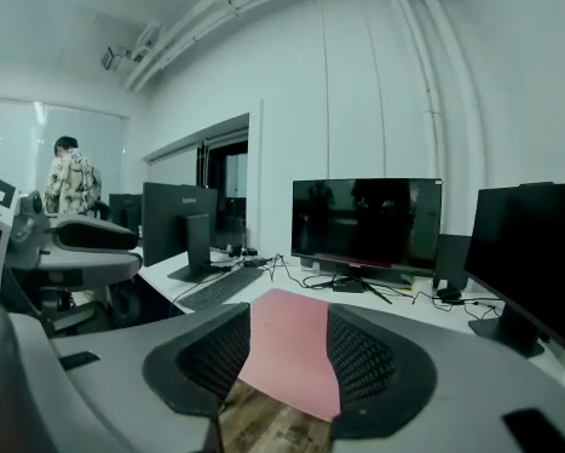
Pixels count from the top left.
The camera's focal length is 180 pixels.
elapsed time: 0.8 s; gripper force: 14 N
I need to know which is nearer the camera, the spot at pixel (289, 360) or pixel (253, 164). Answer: The spot at pixel (289, 360)
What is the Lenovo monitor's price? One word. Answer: Unknown
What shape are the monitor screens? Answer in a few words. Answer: Wide rectangles
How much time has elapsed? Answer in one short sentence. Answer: The elapsed time is 0.8 s.
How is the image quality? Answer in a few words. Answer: Slightly soft, with wide-angle distortion
